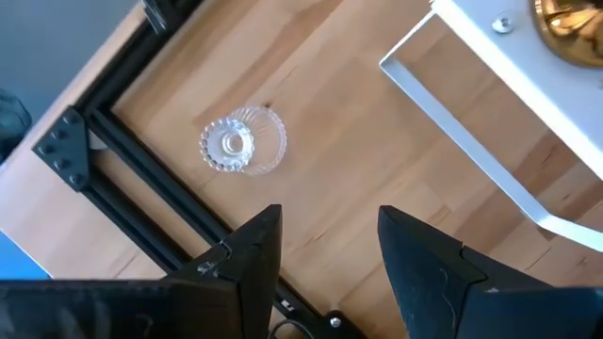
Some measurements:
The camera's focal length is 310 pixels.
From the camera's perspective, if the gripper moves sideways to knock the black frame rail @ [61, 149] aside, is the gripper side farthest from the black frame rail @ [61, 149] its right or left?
right
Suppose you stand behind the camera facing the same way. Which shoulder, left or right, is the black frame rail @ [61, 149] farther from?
right
